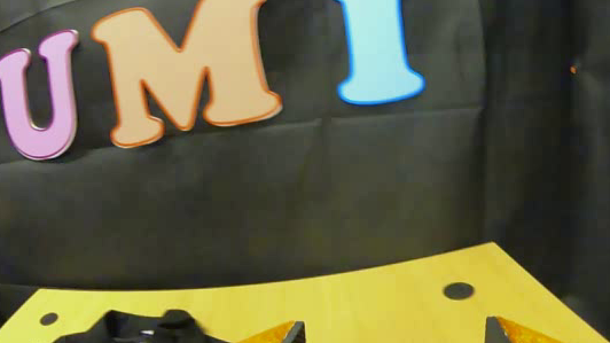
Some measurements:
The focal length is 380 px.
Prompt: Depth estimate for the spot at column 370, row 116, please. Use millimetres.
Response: Around 695 mm.

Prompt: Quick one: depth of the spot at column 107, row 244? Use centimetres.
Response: The camera is 74.2 cm from the spot at column 107, row 244.

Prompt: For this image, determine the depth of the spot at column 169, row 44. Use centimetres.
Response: The camera is 67.2 cm from the spot at column 169, row 44.

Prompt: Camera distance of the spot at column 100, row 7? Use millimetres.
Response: The camera is 657 mm from the spot at column 100, row 7.

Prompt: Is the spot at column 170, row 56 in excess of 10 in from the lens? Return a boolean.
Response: True

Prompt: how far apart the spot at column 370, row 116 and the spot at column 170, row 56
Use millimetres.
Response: 414 mm or so.

